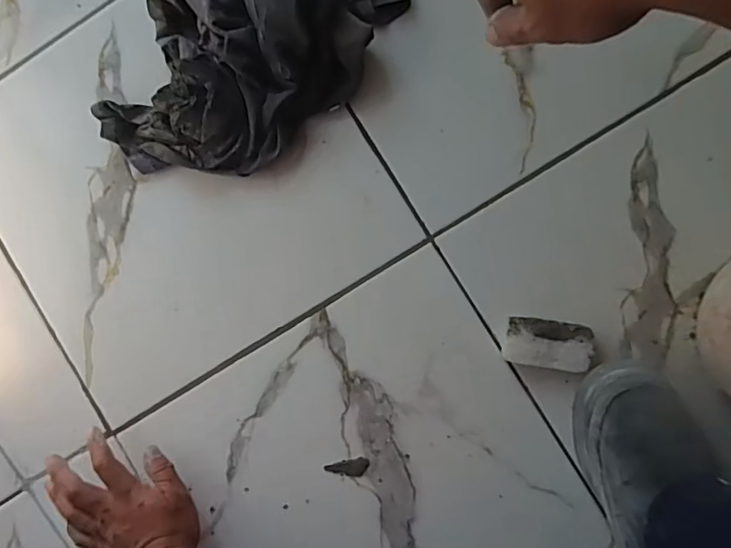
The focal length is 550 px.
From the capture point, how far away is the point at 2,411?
0.595 m

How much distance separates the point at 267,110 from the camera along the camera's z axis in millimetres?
532

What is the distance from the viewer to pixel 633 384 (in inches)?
20.53

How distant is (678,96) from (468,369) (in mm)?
345

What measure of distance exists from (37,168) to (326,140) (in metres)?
0.321

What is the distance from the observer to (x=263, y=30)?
50.5cm

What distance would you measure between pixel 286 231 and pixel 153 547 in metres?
0.330

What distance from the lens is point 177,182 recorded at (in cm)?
56.9

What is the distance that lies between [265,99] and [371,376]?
302 millimetres

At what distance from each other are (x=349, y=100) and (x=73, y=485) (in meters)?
0.476

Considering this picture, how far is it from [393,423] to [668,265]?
0.319m

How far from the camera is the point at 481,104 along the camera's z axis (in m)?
0.569

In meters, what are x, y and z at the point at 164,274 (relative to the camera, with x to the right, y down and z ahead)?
(-0.219, 0.000, 0.578)

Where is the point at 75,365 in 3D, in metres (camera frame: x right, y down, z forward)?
(-0.319, 0.100, 0.580)

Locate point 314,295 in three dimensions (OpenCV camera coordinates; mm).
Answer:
(-56, 22, 575)

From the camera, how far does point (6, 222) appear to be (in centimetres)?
57.6

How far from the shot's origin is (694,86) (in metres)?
0.567

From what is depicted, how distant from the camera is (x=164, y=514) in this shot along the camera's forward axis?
51.6cm
